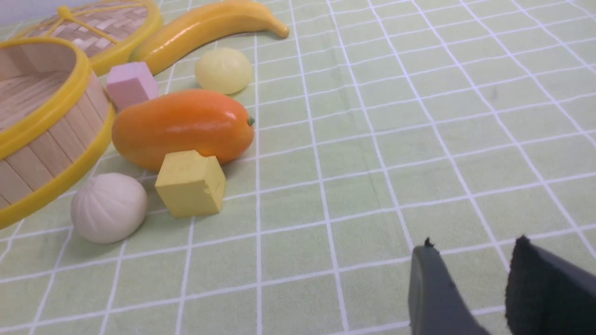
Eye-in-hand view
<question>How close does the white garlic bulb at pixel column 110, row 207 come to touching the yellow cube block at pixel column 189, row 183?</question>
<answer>Approx. 16 mm.</answer>
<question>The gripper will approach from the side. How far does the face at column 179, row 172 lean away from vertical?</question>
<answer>Approx. 89°.</answer>
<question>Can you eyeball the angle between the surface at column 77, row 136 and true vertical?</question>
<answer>Approx. 1°.</answer>
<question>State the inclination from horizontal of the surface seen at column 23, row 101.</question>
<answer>Approx. 3°.</answer>
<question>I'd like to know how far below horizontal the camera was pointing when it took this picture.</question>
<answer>Approx. 43°.</answer>
